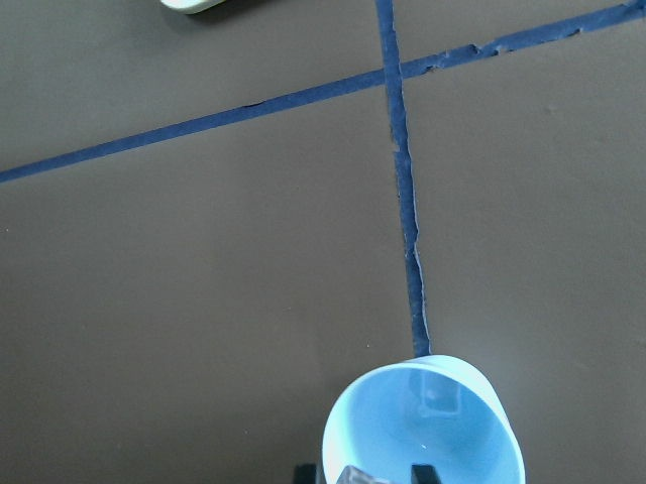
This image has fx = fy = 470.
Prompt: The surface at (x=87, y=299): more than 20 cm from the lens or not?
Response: Yes

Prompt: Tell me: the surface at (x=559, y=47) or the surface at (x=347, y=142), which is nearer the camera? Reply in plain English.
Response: The surface at (x=559, y=47) is closest.

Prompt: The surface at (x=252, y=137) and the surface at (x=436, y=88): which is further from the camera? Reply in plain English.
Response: Probably the surface at (x=252, y=137).

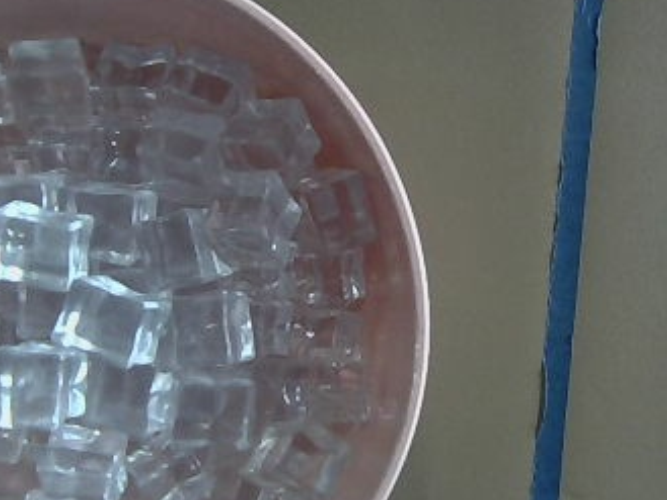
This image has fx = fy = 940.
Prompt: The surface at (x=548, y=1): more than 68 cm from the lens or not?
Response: No

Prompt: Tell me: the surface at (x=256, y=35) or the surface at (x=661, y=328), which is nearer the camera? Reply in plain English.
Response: The surface at (x=256, y=35) is closest.

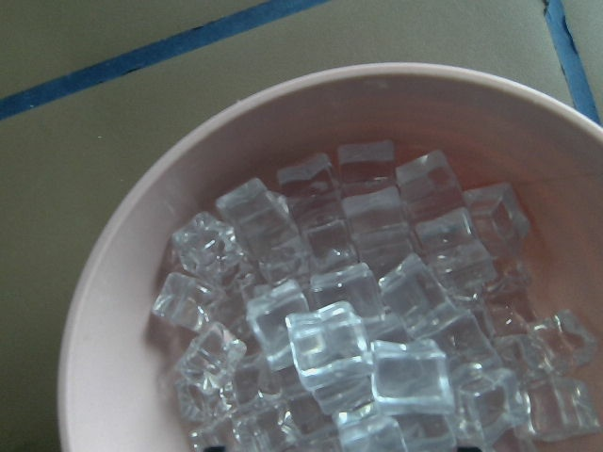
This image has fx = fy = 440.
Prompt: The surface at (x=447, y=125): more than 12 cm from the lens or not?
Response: Yes

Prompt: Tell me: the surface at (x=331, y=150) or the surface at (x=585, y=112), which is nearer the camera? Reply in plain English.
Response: The surface at (x=331, y=150) is closest.

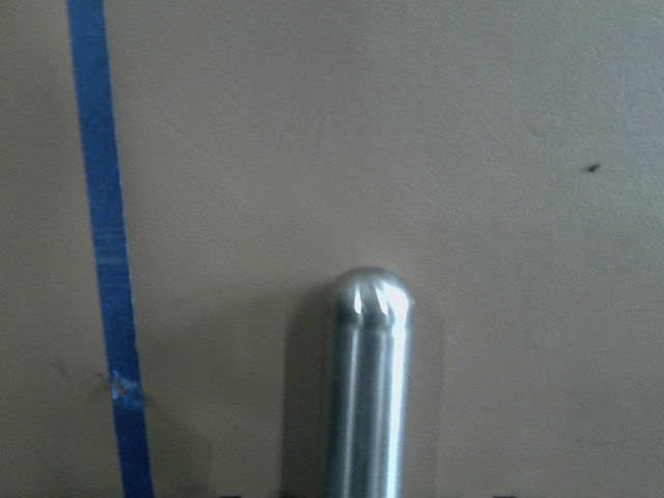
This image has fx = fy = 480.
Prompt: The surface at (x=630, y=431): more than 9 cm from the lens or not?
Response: Yes

